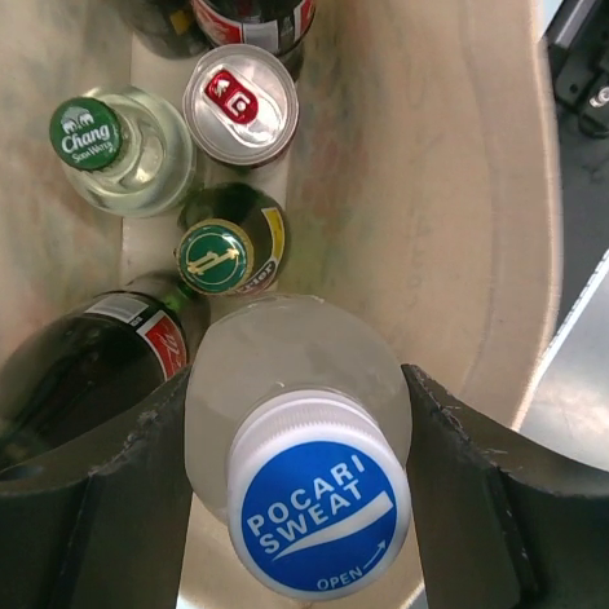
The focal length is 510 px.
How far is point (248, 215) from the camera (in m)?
0.237
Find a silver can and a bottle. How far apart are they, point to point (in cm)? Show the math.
Silver can: pixel (241, 102), depth ≈ 22.3 cm
Bottle: pixel (298, 407), depth ≈ 9.2 cm
Offset across the image ≈ 11.4 cm
Depth offset = 22.3 - 9.2 = 13.1 cm
Total distance = sqrt(offset across the image^2 + depth offset^2) = sqrt(11.4^2 + 13.1^2) = 17.4 cm
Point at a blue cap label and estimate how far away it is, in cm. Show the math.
Location: (321, 503)
Opposite edges: (242, 517), (396, 517)
Span in the image = 396 - 242 = 154 px
Real span ≈ 2.6 cm
Distance from the camera = focal length * real span / span in the image = 510 * 2.6 / 154 = 8.6 cm
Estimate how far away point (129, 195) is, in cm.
22.1
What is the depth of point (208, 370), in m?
0.119
